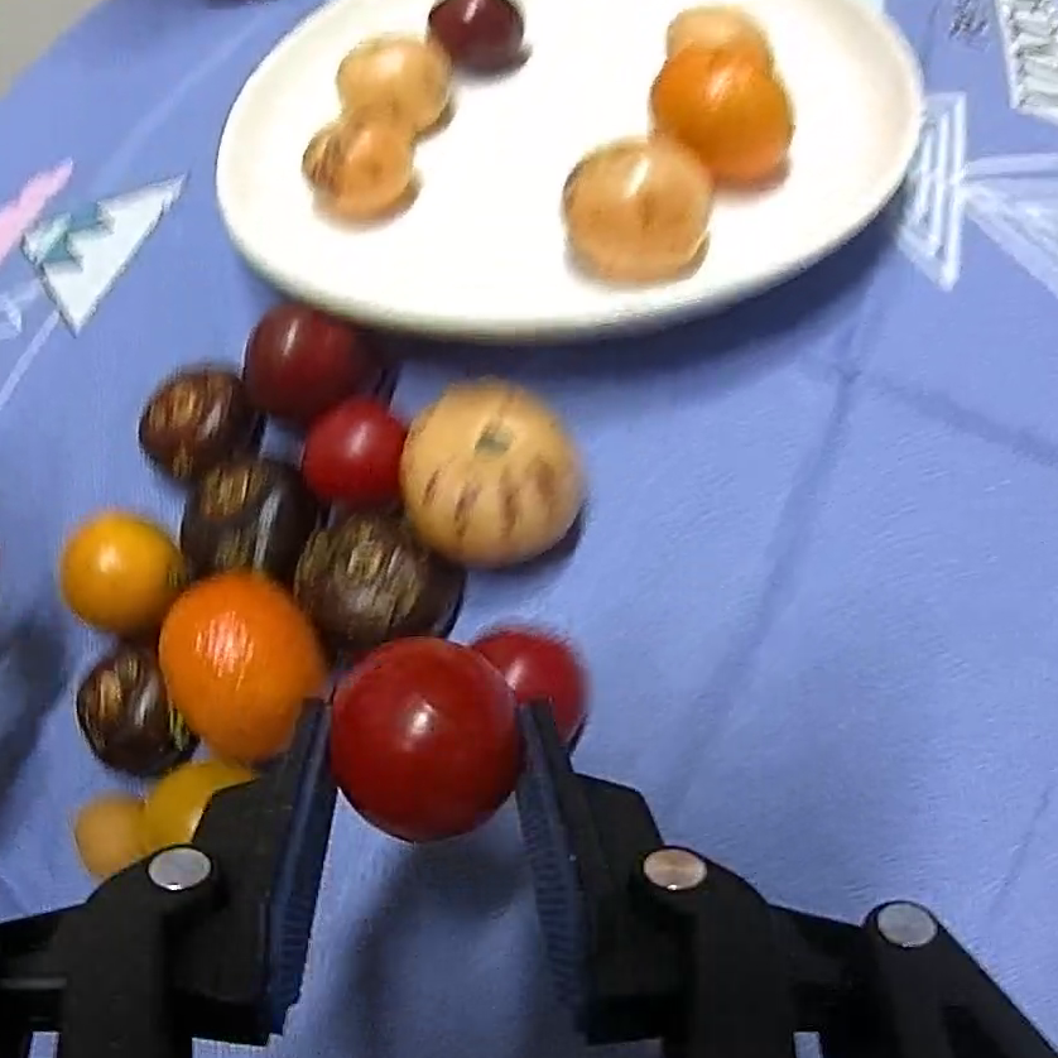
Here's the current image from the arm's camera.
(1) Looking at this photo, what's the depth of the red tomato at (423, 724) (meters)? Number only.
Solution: 0.106
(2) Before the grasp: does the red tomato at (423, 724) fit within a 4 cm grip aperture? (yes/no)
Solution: yes
